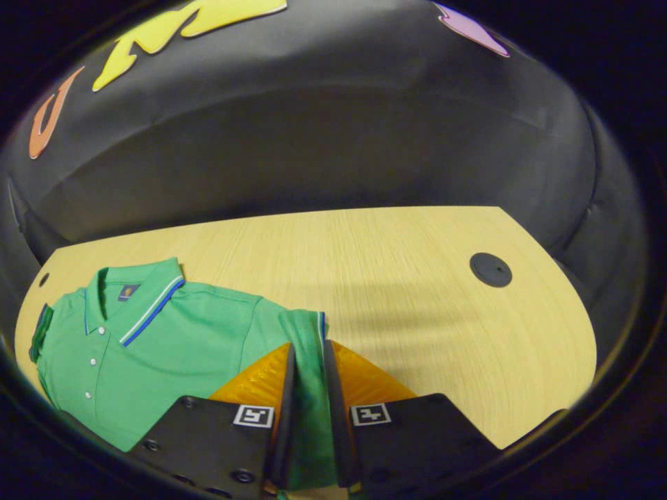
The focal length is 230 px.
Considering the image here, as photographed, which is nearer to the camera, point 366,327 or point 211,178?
point 366,327

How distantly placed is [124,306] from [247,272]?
150 mm

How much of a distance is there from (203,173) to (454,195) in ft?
1.244

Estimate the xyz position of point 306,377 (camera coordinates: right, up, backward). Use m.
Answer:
(-0.014, -0.085, -0.110)

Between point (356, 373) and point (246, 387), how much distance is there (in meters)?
0.054

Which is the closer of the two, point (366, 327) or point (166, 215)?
point (366, 327)

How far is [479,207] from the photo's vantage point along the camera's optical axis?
309 mm

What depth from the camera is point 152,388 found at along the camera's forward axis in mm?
94

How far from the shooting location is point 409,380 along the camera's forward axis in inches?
4.65

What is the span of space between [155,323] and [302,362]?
0.495ft

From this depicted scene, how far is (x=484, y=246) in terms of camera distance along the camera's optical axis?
0.751 feet

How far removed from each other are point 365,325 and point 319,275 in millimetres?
69

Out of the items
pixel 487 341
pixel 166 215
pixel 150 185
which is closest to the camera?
pixel 487 341

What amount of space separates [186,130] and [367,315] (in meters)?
0.309

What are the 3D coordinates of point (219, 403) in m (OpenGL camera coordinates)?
(-0.041, -0.067, -0.057)

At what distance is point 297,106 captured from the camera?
20.3 centimetres

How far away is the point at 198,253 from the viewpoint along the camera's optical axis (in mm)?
232

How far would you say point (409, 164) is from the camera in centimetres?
27.8

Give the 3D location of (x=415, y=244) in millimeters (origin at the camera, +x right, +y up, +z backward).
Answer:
(91, 7, -233)

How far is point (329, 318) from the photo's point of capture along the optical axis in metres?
0.162

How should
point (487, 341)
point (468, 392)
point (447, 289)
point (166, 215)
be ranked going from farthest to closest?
point (166, 215)
point (447, 289)
point (487, 341)
point (468, 392)

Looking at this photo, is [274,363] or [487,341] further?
[487,341]

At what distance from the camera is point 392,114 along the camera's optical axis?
22.1 cm
